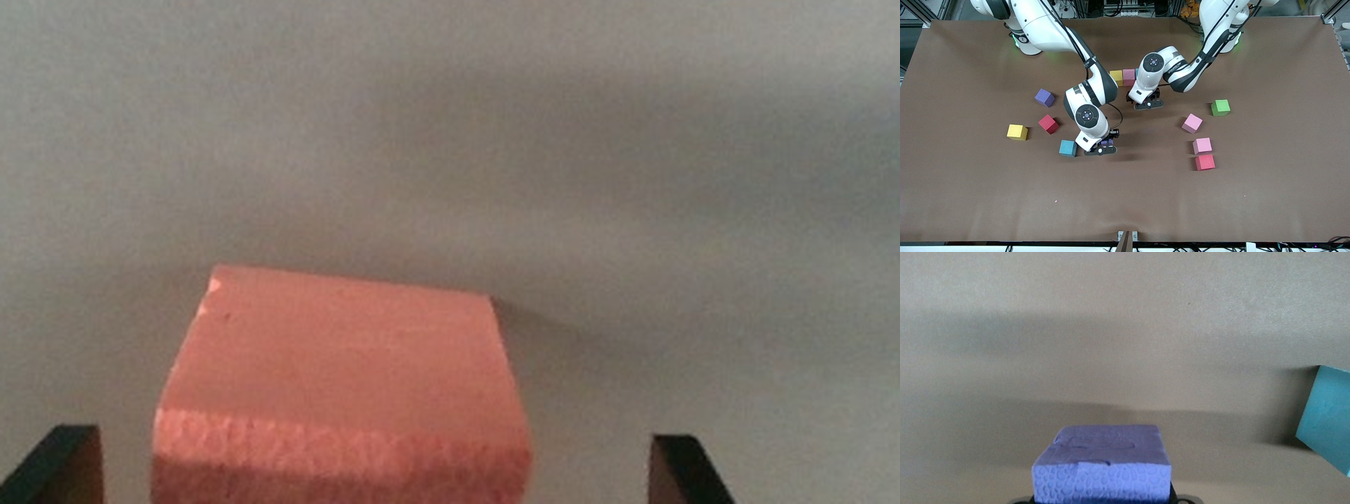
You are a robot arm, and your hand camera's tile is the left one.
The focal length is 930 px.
My fingers vs the orange block near x=341, y=490: how far apart, left to right?
left by 0.004 m
What is the distance between the camera and the orange block near x=341, y=490?
0.143 m
